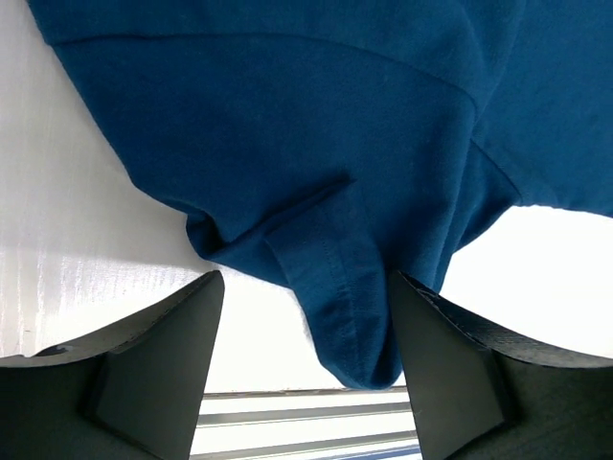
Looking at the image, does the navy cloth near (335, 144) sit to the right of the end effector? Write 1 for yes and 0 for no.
1
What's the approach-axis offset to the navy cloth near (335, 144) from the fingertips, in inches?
That'd be 1.3 inches.
